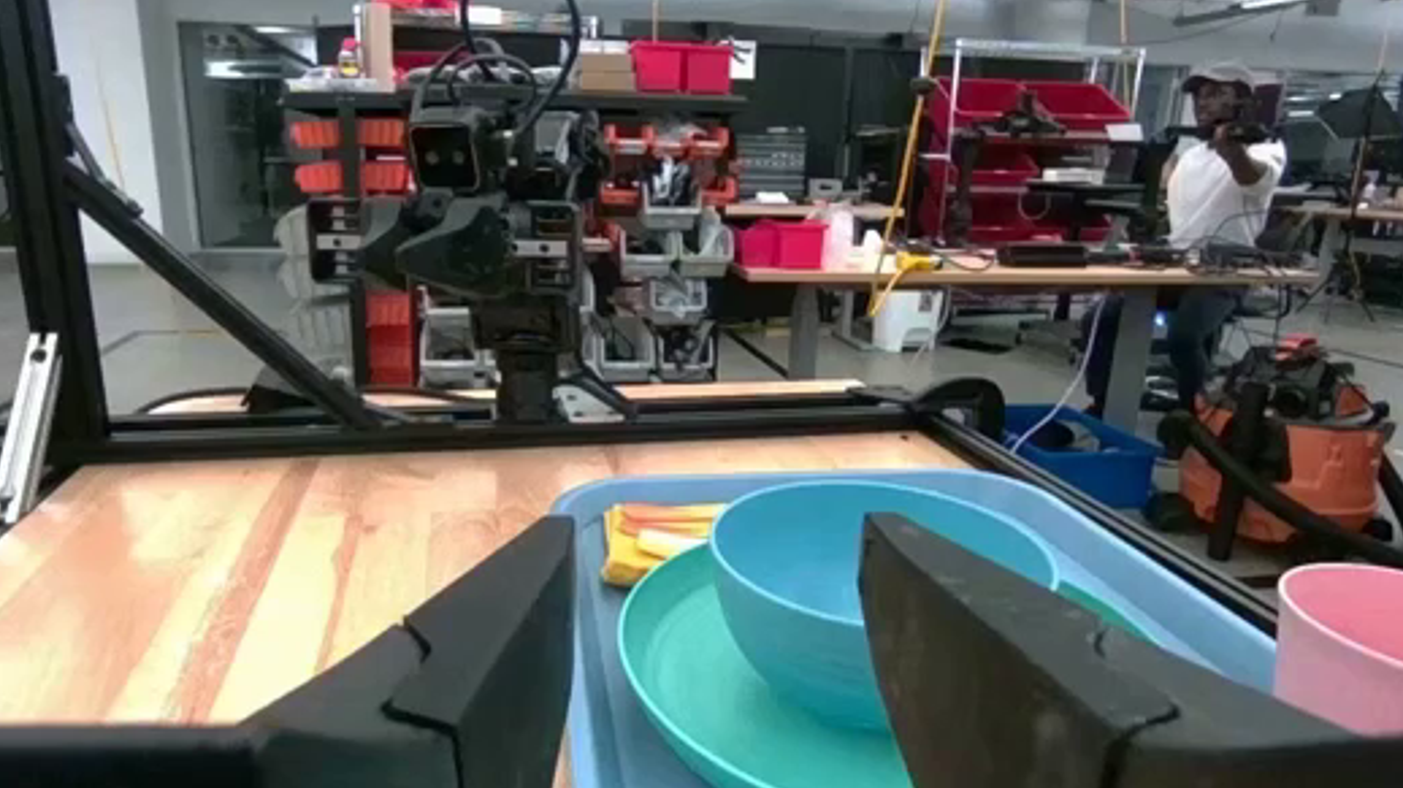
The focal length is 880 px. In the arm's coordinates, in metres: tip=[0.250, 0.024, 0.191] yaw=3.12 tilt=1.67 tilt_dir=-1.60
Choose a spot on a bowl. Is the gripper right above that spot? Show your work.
Bowl: pixel (797, 616)
Spot straight below the gripper: below the picture
Offset right in the picture ≈ 0.054 m
Offset up in the picture ≈ 0.200 m
Picture right, in the arm's axes = (cos(yaw), sin(yaw)) = (cos(3.12), sin(3.12)) = (-1.000, 0.022)
Picture up, in the arm's axes = (-sin(yaw), cos(yaw)) = (-0.022, -1.000)
Move = offset right × picture right + offset up × picture up = 0.054 × (-1.000, 0.022) + 0.200 × (-0.022, -1.000) = (-0.058, -0.199) m
Goal = tip + move = (0.250, 0.024) + (-0.058, -0.199) = (0.192, -0.175) m
Length of the move = √((-0.058)² + (-0.199)²) = 0.207 m
Lined up (within 0.02 m)? 0.207 ≥ 0.02, so no
